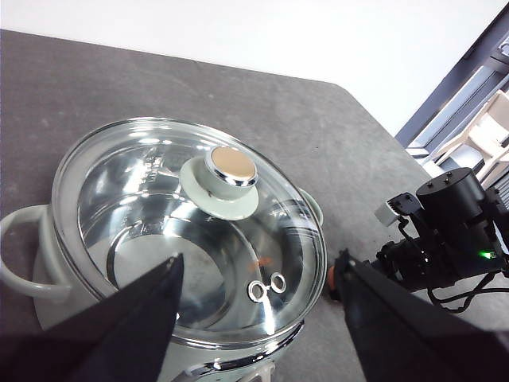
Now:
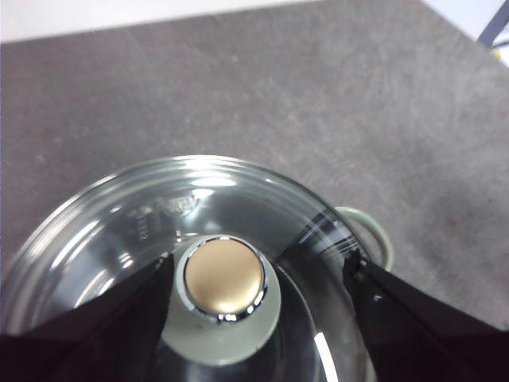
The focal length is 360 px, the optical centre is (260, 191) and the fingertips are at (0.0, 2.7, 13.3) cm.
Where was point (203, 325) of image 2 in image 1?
[212, 194]
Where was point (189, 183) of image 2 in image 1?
[199, 140]
